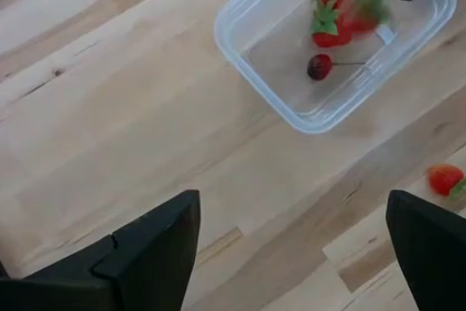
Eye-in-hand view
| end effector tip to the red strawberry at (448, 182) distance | 23.7 cm |
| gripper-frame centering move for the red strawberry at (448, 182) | right by 14.1 cm, then down by 7.5 cm |
